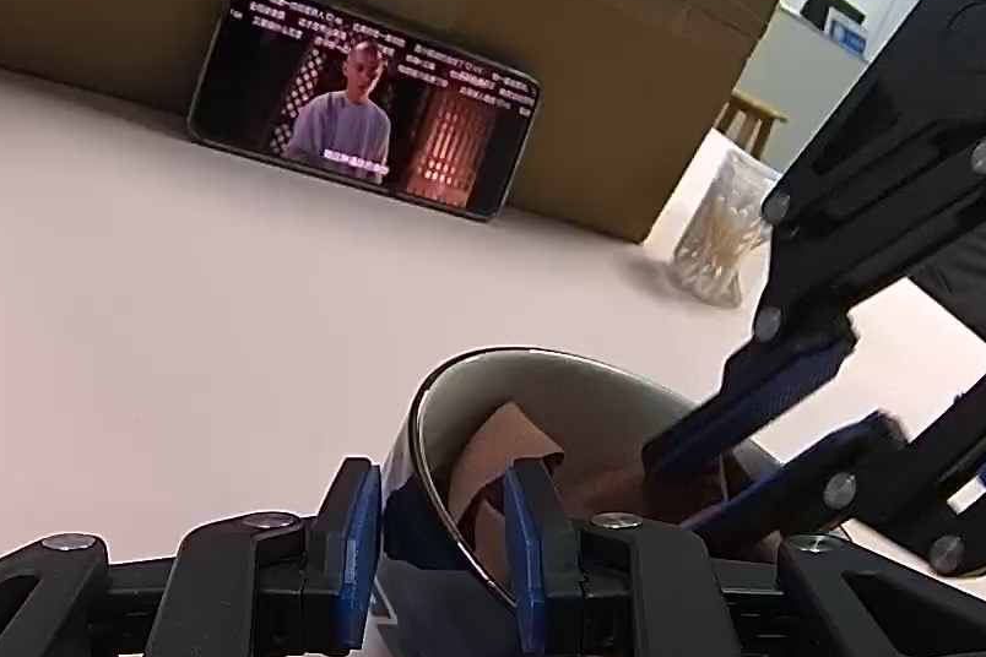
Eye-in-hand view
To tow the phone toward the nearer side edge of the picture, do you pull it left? Yes
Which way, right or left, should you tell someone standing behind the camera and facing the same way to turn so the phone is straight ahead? Left
